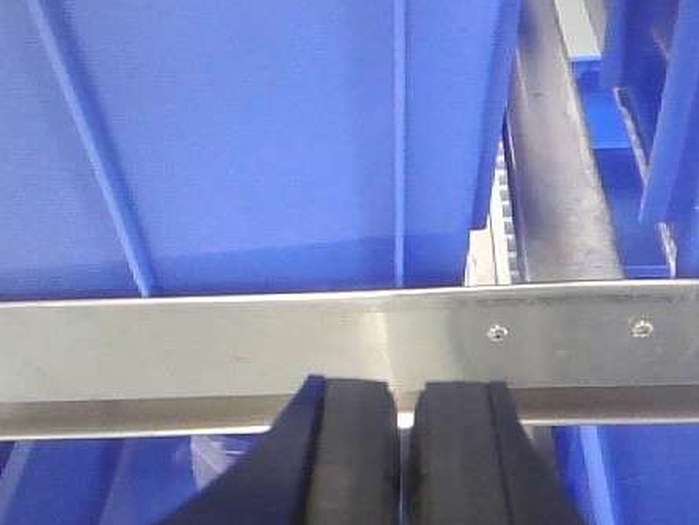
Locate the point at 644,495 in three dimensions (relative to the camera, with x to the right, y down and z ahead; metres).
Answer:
(0.322, 0.255, 0.841)

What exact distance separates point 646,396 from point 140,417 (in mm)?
231

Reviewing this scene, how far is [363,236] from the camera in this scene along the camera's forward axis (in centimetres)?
28.3

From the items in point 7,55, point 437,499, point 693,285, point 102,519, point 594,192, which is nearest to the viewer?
point 437,499

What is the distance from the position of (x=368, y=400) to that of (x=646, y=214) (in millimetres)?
266

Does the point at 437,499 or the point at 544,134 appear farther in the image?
the point at 544,134

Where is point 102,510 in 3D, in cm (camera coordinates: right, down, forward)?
(-25.9, 26.0, 83.8)

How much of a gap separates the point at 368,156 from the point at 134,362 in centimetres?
13.5

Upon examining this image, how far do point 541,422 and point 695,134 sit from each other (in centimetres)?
17.3

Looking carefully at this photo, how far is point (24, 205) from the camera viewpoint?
0.272 meters

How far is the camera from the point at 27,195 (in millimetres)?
269

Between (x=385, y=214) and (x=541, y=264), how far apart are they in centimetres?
6.4

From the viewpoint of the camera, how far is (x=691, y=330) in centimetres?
29.9

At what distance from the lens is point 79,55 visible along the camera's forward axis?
0.230 meters

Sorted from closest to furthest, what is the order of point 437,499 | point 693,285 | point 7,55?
point 437,499, point 7,55, point 693,285

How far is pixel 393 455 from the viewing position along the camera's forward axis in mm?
101

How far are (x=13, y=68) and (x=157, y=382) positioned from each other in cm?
14.5

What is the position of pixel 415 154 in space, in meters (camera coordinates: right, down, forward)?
(0.022, -0.036, 0.257)

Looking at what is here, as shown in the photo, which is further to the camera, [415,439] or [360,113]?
[360,113]

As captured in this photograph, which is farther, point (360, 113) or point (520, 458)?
point (360, 113)

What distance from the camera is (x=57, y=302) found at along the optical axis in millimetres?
298

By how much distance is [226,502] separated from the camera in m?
0.085

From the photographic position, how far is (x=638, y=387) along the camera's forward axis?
35.0cm
